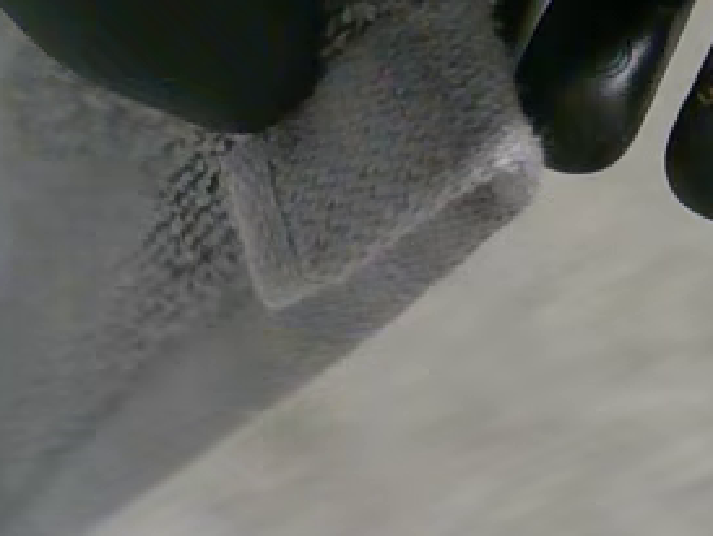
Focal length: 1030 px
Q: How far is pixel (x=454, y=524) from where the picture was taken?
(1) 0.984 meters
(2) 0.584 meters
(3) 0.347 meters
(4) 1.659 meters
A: (2)
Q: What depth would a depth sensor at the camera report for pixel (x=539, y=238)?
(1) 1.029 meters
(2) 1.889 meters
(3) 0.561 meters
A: (3)
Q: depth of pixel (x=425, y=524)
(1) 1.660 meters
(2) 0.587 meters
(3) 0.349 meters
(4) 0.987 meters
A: (2)
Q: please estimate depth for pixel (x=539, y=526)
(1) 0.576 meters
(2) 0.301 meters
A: (1)
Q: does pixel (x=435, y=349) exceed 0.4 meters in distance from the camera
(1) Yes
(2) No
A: (1)
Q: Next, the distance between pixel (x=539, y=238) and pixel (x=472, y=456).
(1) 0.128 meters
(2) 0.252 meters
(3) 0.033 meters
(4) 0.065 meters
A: (1)
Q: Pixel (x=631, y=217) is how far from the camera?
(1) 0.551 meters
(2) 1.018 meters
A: (1)
